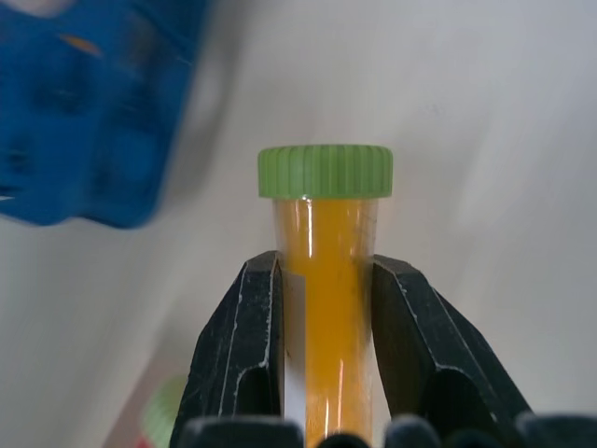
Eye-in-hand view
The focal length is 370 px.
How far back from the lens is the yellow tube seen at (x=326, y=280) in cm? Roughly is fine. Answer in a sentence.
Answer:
I'd estimate 9 centimetres.
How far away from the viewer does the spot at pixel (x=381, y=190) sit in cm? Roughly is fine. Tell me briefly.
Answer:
9 centimetres from the camera.
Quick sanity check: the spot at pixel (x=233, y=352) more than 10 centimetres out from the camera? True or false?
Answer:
false
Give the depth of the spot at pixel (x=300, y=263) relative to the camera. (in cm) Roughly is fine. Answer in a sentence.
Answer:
That's 9 centimetres.
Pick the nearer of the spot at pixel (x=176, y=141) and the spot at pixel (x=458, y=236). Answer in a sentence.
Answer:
Pretty sure it's the spot at pixel (x=458, y=236).
